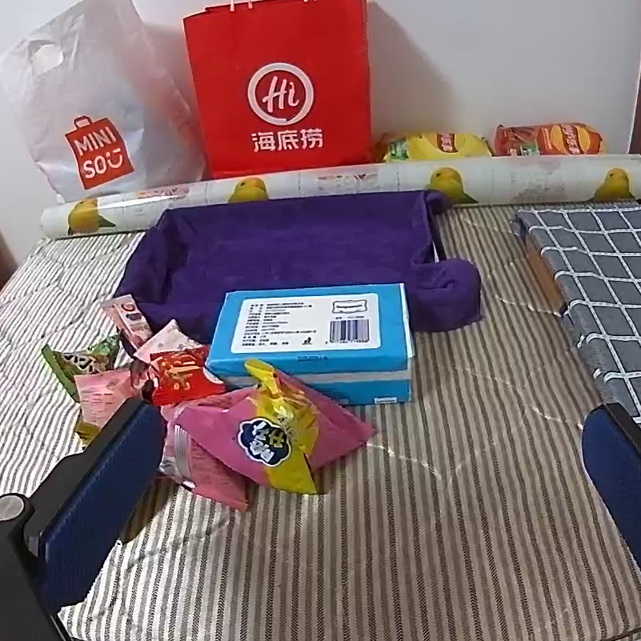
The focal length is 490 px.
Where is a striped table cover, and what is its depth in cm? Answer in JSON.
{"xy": [459, 550], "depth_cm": 28.3}
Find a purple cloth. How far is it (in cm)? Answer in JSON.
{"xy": [202, 254], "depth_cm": 57.0}
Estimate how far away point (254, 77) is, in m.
0.580
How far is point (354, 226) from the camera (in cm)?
59.6
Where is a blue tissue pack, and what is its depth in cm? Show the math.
Location: (344, 340)
Edges: (210, 350), (411, 343)
Size in pixels = √((411 - 210)² + (350 - 343)²) = 201 px
Actual size ≈ 15.6 cm
Distance from the camera = focal length × actual size / size in pixels = 490 × 15.6 / 201 = 38.0 cm
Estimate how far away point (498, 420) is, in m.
0.366
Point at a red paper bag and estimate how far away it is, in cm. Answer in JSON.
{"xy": [277, 70], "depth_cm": 57.7}
